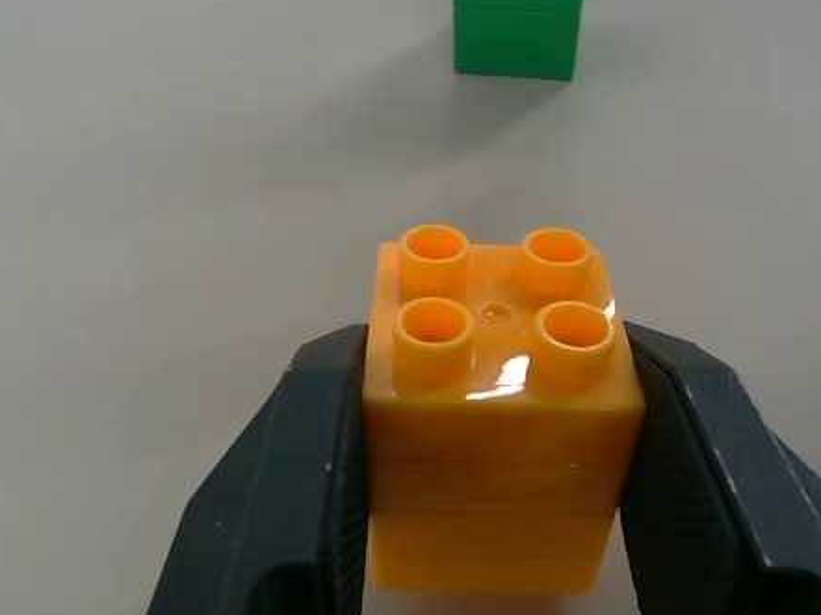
| breadth of the orange cube | 3.0 centimetres |
| the orange cube estimated length | 4.5 centimetres |
| the orange cube observed depth | 7.9 centimetres |
